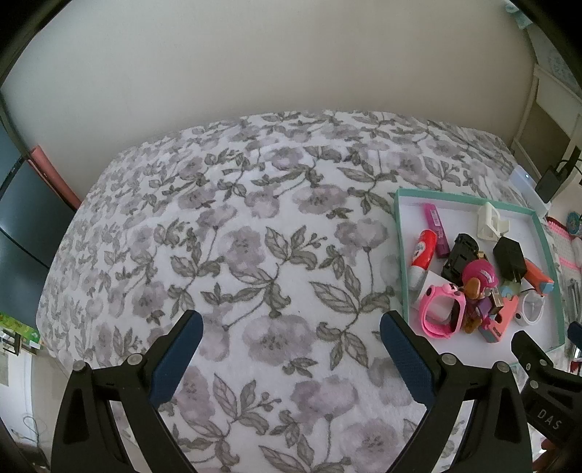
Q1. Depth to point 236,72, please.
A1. 41.4 cm.

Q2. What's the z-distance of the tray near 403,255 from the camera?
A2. It's about 22.3 cm away.

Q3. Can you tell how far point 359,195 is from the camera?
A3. About 30.2 cm.

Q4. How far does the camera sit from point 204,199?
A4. 35.1 cm, roughly.

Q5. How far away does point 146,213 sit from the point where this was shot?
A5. The camera is 37.8 cm from point 146,213.

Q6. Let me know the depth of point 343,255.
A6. 26.4 cm.

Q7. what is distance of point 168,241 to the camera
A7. The camera is 32.4 cm from point 168,241.

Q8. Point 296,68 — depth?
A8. It's roughly 39.4 cm from the lens.

